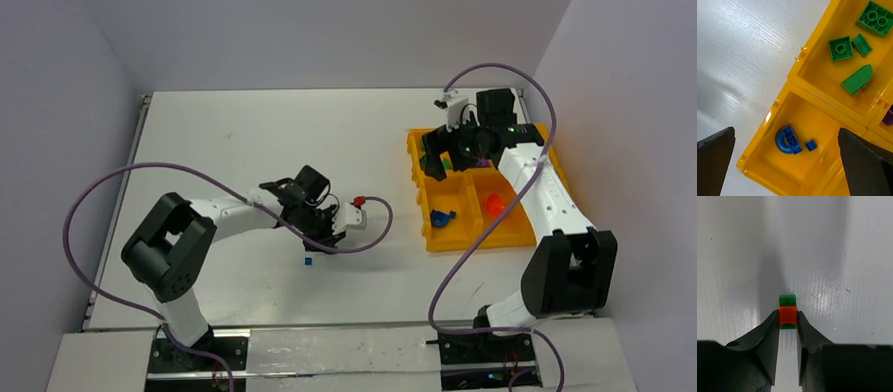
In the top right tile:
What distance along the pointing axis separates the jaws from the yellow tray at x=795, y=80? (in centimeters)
9.1cm
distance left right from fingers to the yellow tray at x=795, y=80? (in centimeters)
Right by 0.9cm
